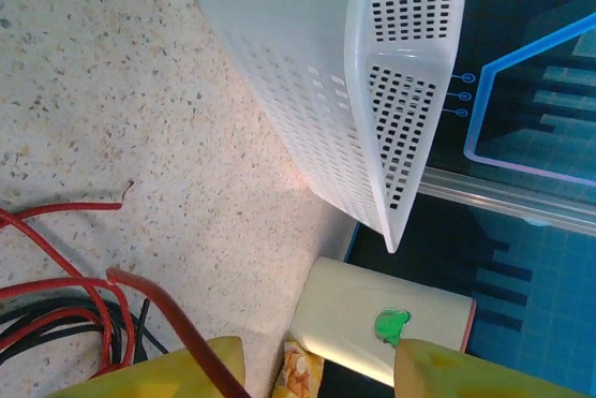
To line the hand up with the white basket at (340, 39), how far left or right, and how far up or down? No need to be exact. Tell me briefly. Translate 7 millimeters right and 58 millimeters up.
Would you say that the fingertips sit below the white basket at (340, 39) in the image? Yes.
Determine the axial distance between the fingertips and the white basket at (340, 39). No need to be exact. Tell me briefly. About 100 millimeters along the axis.
